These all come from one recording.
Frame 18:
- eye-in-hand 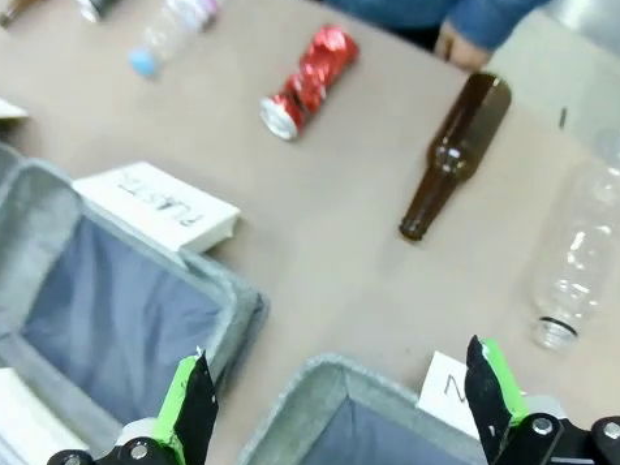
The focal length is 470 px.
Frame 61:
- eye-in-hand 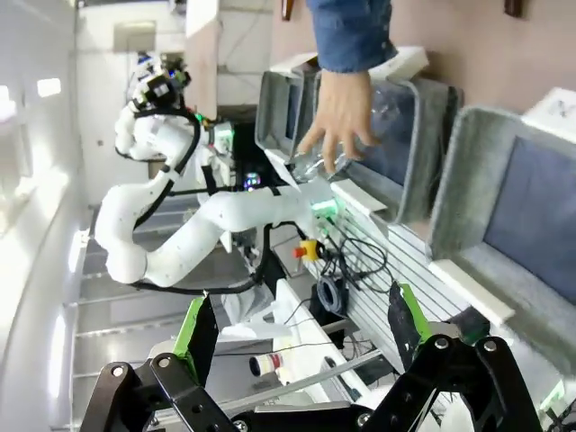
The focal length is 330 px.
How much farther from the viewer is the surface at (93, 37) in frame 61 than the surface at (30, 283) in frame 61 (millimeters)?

Along the optical axis, the surface at (93, 37) in frame 61 is offset behind the surface at (30, 283) in frame 61 by 1783 mm.

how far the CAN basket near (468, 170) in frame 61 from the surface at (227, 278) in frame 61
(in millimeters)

Measured point to point, the CAN basket near (468, 170) in frame 61 and the surface at (227, 278) in frame 61 are 4303 mm apart.

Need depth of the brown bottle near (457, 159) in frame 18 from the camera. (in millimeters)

Measured from the camera, the brown bottle near (457, 159) in frame 18 is 432 mm away.

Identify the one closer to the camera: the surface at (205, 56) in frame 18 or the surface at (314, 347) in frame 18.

Comparing how far the surface at (205, 56) in frame 18 and the surface at (314, 347) in frame 18 are from the camera, the nearer is the surface at (314, 347) in frame 18.

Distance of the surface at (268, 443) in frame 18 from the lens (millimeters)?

From the look of it, the surface at (268, 443) in frame 18 is 391 mm from the camera.

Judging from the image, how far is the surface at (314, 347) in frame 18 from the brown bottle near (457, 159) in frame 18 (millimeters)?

The 3D distance between the surface at (314, 347) in frame 18 and the brown bottle near (457, 159) in frame 18 comes to 225 mm.

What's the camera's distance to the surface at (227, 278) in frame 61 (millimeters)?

Relative to the camera, the surface at (227, 278) in frame 61 sits at a depth of 4468 mm.

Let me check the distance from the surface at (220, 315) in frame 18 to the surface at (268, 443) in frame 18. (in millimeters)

The vector from the surface at (220, 315) in frame 18 to the surface at (268, 443) in frame 18 has a length of 133 mm.

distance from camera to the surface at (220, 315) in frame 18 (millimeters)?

The surface at (220, 315) in frame 18 is at a depth of 455 mm.

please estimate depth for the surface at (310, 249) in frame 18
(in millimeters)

The distance between the lens and the surface at (310, 249) in frame 18 is 472 mm.

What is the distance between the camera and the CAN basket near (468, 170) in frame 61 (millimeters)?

The estimated depth of the CAN basket near (468, 170) in frame 61 from the camera is 391 mm.

